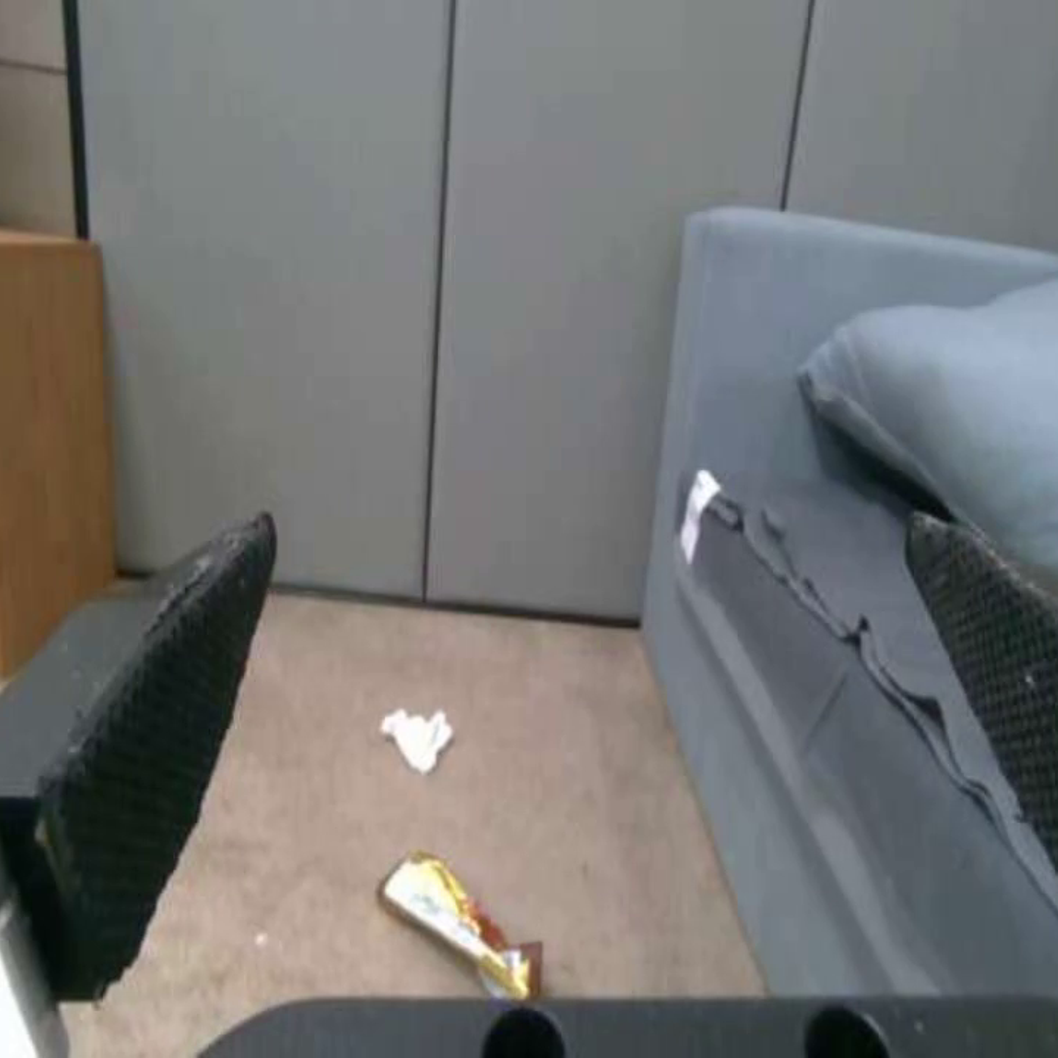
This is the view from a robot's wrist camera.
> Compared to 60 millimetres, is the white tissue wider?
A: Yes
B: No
A: Yes
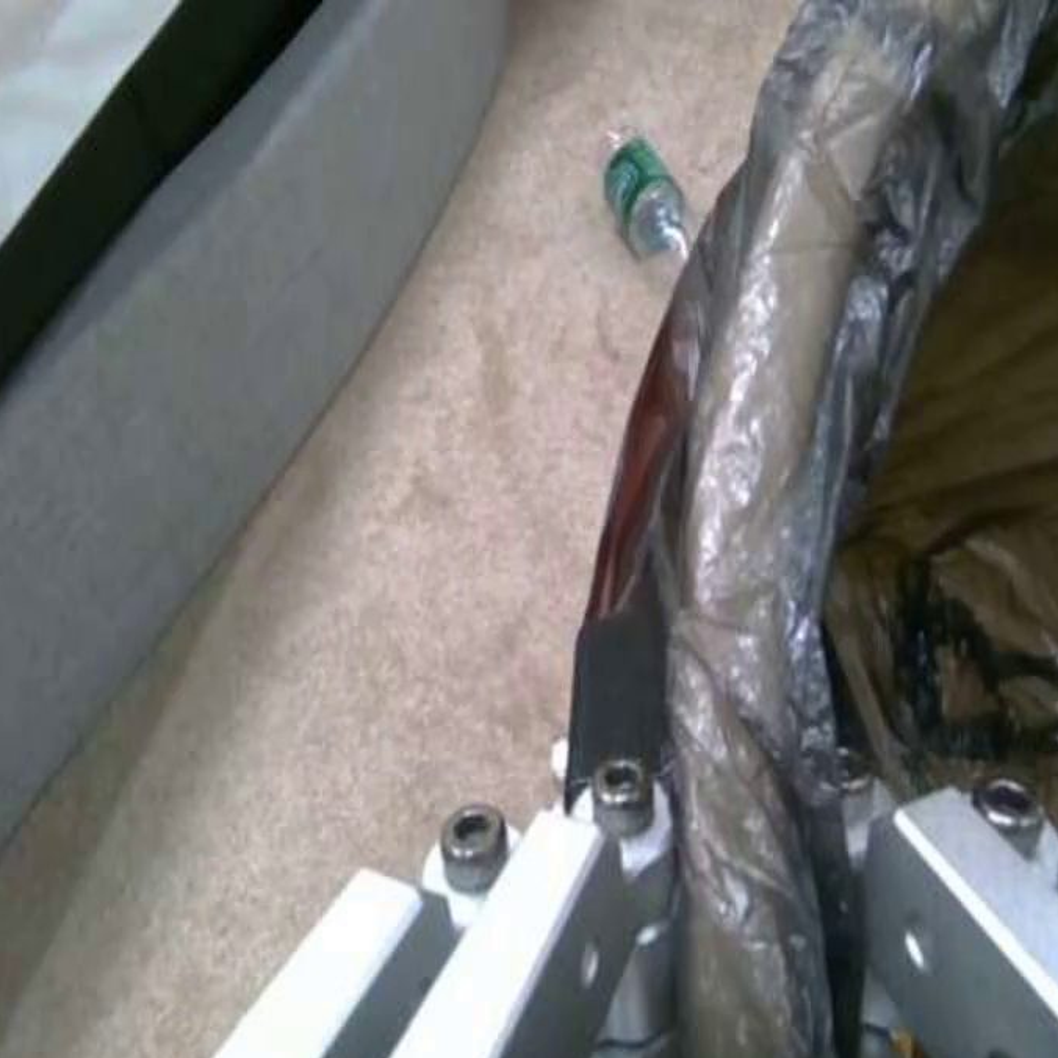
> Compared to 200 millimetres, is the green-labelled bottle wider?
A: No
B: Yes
A: No
